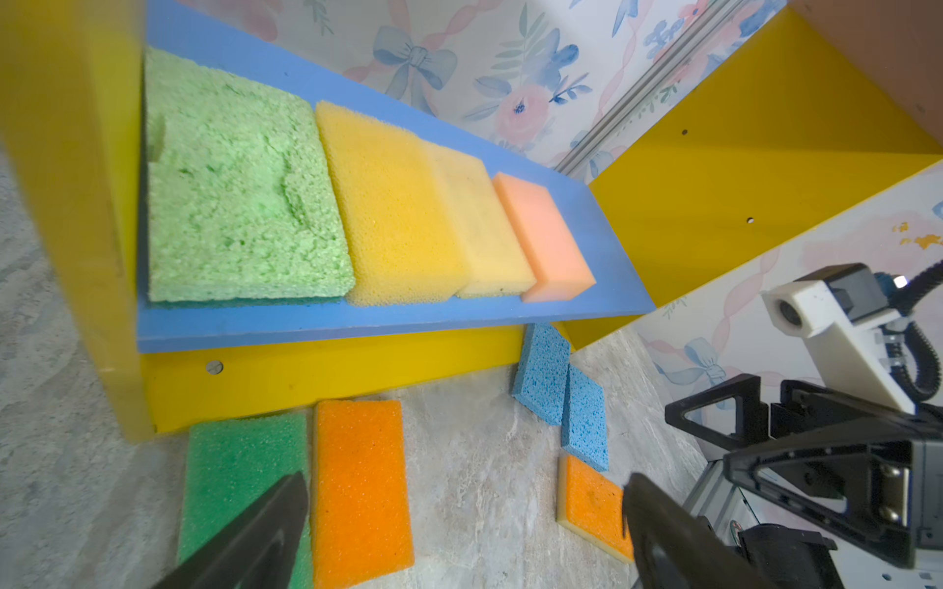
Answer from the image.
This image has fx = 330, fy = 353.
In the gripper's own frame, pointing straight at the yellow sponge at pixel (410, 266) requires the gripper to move up.
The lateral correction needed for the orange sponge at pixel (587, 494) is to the right.
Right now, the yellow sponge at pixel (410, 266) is 10.6 cm from the gripper tips.
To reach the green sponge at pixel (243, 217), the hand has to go left.
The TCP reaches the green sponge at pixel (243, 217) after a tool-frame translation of 8.9 cm left, 5.6 cm up and 7.6 cm forward.
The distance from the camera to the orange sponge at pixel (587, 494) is 38.1 cm.
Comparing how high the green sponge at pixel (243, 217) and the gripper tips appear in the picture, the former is higher.
